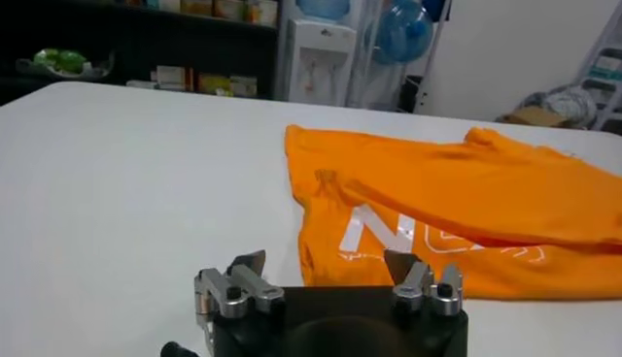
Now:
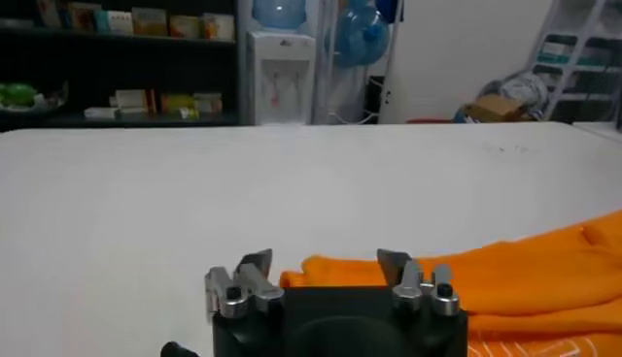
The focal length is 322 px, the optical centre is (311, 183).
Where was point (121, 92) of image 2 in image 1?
[162, 68]
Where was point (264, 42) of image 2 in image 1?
[305, 29]
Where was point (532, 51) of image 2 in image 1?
[583, 65]
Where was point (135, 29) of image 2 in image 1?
[182, 7]
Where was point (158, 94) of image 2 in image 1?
[197, 73]
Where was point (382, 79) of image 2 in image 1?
[420, 79]
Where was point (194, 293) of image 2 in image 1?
[223, 239]
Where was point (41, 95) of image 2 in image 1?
[89, 63]
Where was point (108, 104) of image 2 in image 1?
[149, 78]
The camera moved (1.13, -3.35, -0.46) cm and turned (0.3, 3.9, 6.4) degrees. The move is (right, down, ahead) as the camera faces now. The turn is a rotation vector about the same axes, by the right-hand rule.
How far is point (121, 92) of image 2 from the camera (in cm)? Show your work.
In image 1: (162, 68)
Lens distortion: small
Without the rotation = (162, 68) rotated by (-0.3, -3.9, -6.4) degrees = (122, 85)
Disparity in y = 85 - 92 = -7 px, too small to triangulate
Depth by eye ≈ 157.3 cm
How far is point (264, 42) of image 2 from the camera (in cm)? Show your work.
In image 1: (305, 29)
Lens distortion: small
Without the rotation = (305, 29) rotated by (-0.3, -3.9, -6.4) degrees = (266, 33)
Disparity in y = 33 - 42 = -9 px, too small to triangulate
Depth by eye ≈ 141.1 cm
